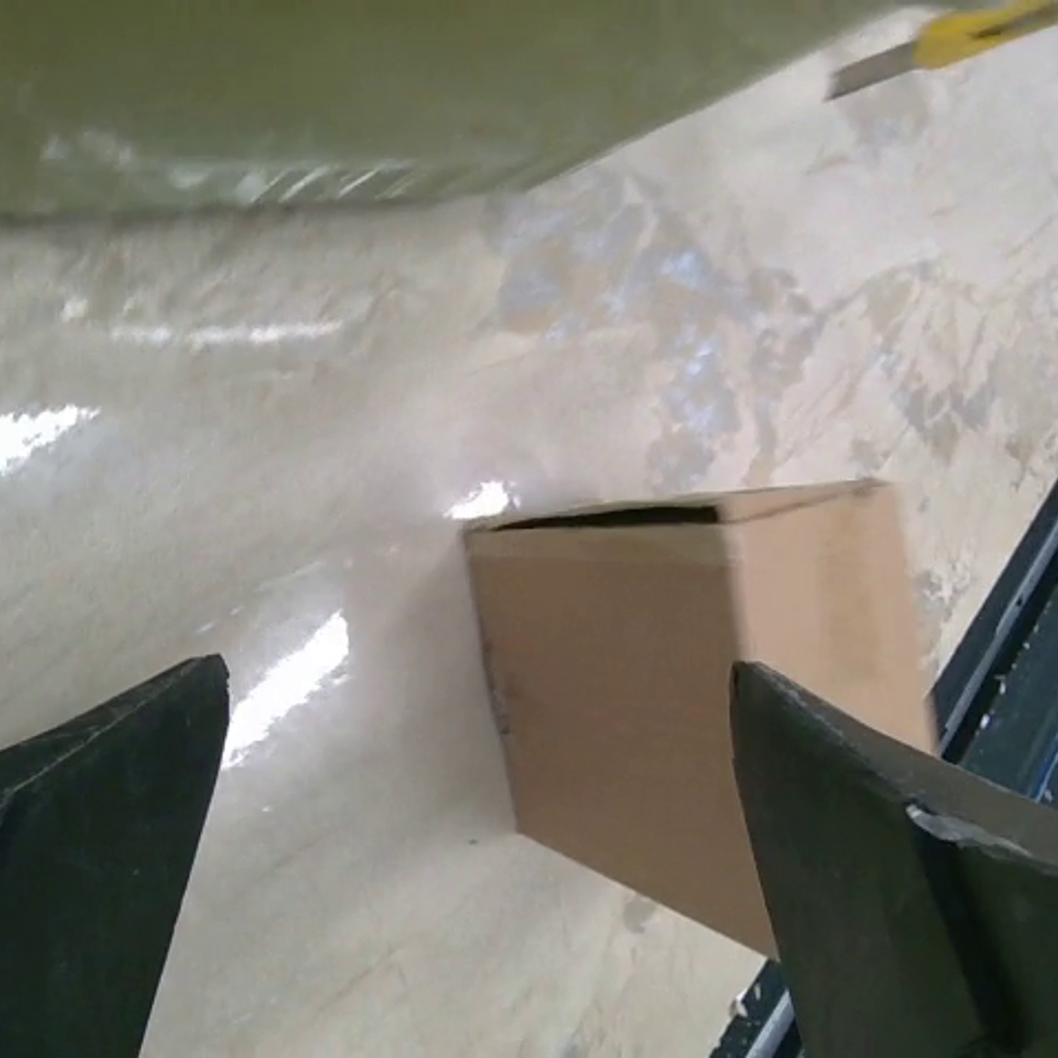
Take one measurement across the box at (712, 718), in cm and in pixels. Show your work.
Physical span ≈ 10.6 cm
Edges: (679, 502), (747, 944)
Span in pixels = √((747 - 679)² + (944 - 502)²) = 447 px
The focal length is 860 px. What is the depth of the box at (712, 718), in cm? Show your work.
Depth = focal length × physical span / span in pixels = 860 × 10.6 / 447 = 20.4 cm
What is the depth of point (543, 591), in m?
0.24
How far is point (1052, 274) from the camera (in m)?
0.50
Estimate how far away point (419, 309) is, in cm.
26.8
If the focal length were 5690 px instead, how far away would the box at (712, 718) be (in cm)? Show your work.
Depth = focal length × physical span / span in pixels = 5690 × 10.6 / 447 = 134.9 cm
